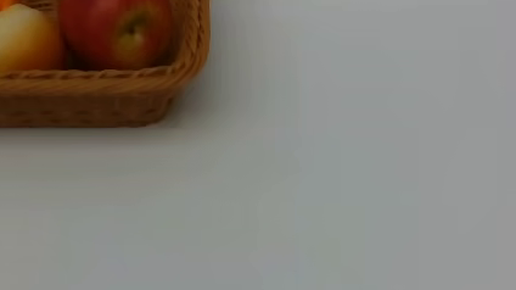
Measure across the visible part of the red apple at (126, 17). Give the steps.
Physical size ≈ 8.4 cm
Edge pixels: (59, 17), (172, 17)
Apparent size = 172 − 59 = 113 px
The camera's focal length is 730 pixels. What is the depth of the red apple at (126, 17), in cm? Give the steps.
Depth = focal length × physical size / apparent size = 730 × 8.4 / 113 = 54.3 cm
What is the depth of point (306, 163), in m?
0.53
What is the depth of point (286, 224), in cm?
49.1
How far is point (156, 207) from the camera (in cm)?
50.5
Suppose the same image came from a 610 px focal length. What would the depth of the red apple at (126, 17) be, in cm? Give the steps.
Depth = focal length × physical size / apparent size = 610 × 8.4 / 113 = 45.3 cm
